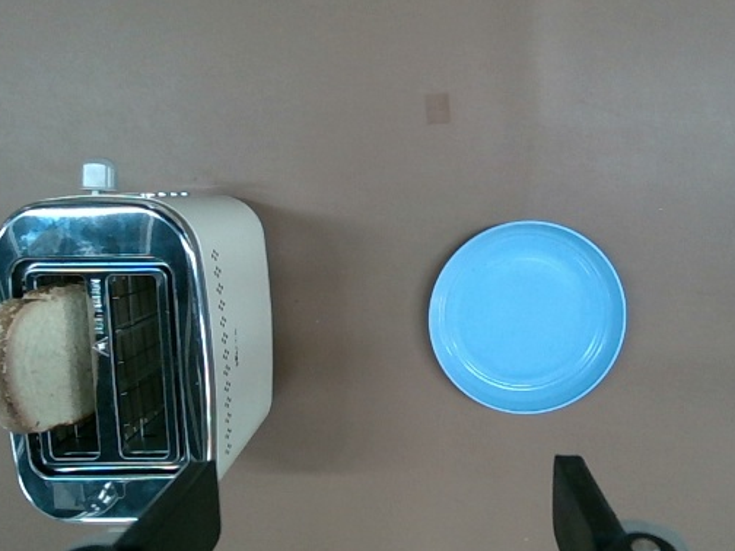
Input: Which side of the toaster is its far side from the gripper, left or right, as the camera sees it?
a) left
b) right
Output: a
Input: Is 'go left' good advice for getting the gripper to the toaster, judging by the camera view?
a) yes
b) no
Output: a
